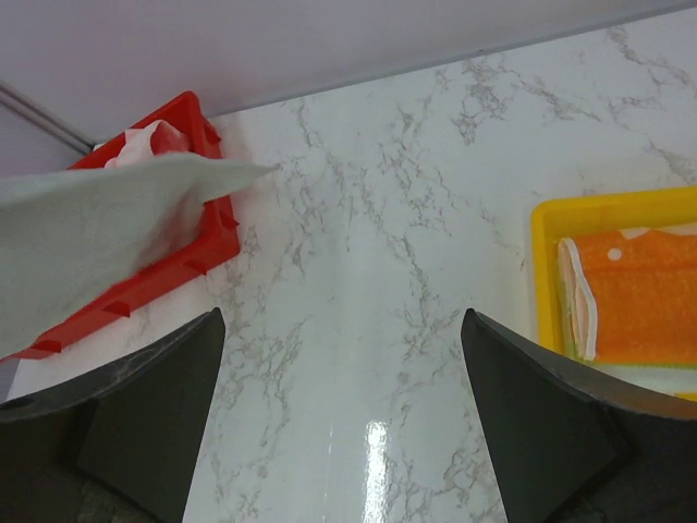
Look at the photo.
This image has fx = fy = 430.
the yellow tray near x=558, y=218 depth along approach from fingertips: 20.7 cm.
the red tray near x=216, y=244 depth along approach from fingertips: 28.6 cm.
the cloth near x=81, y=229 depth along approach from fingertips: 17.9 cm.
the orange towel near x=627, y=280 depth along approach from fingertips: 14.1 cm.
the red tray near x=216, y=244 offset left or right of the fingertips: 16.1 cm to the left.
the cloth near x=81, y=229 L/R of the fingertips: Left.
